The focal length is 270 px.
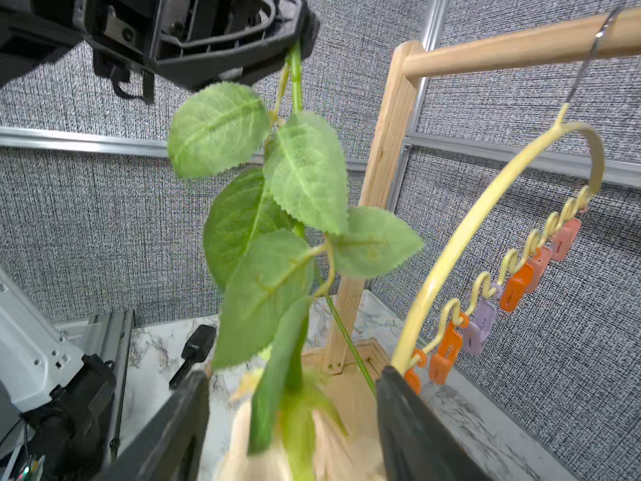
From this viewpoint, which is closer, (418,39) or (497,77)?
(497,77)

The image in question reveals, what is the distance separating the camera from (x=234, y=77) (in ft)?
0.438

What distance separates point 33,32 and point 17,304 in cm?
28.3

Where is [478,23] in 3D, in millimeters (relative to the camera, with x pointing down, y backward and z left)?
(-495, -693, -382)

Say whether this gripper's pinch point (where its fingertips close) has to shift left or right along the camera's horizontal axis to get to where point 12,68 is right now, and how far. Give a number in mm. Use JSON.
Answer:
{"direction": "left", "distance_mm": 235}

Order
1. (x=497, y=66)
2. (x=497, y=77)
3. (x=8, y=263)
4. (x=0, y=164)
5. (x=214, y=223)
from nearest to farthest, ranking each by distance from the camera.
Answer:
(x=214, y=223), (x=497, y=66), (x=0, y=164), (x=8, y=263), (x=497, y=77)

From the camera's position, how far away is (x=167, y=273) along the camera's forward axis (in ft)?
2.159

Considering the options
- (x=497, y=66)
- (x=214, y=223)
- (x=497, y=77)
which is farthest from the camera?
(x=497, y=77)

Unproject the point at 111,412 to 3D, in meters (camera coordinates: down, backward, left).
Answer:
(0.276, -0.431, 0.361)

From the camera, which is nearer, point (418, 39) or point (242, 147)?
point (242, 147)

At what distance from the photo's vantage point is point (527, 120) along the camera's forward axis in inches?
23.38

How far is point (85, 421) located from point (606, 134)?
88.4 cm

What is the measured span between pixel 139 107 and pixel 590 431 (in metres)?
0.995

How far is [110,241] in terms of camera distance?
56.8 cm

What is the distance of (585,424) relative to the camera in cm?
52.6

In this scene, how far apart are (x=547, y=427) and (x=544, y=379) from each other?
0.260 feet

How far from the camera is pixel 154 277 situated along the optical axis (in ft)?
2.115

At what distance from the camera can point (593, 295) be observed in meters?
0.520

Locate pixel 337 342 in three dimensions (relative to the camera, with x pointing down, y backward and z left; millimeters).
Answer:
(195, -569, -30)

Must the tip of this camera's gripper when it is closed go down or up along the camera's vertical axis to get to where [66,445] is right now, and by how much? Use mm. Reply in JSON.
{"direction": "down", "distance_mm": 201}

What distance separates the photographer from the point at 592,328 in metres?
0.522

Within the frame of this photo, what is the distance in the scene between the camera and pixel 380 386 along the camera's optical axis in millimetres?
97

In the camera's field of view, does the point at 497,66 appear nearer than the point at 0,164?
Yes

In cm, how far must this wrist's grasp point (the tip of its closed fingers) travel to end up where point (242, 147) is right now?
8.8

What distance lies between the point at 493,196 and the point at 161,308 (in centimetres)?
75.4

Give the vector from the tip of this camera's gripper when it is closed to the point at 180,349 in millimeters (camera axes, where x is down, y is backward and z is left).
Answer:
(179, -481, 307)

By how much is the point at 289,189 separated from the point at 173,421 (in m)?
0.077
